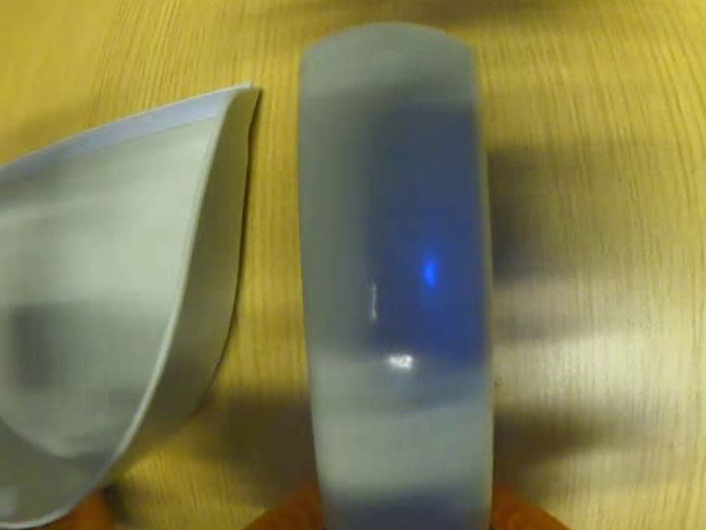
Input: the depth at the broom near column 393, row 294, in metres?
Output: ~0.083 metres
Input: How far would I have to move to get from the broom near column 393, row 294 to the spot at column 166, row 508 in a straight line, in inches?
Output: ~5.7 inches
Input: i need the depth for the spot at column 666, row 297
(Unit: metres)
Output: ~0.115 metres
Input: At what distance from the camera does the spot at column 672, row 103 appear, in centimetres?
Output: ~11.6 centimetres
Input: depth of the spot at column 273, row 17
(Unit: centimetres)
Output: ~14.9 centimetres
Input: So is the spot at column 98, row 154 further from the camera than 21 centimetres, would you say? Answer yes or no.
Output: no
